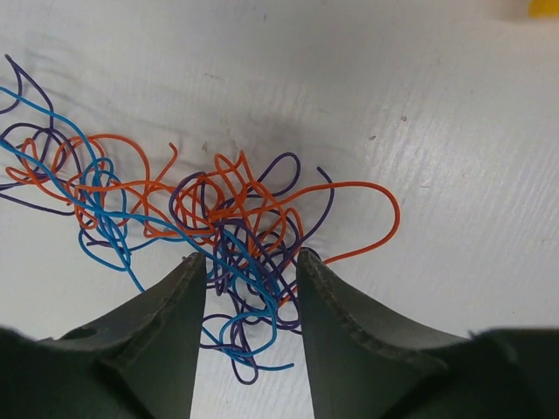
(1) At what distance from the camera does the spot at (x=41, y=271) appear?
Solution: 23.8 centimeters
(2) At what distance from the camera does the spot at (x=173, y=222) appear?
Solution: 21.5 centimeters
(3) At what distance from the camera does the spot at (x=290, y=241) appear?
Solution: 21.1 centimeters
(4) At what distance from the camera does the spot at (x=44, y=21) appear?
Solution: 19.2 centimeters
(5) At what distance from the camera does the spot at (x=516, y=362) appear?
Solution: 3.2 centimeters
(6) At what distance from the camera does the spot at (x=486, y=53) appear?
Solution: 18.0 centimeters
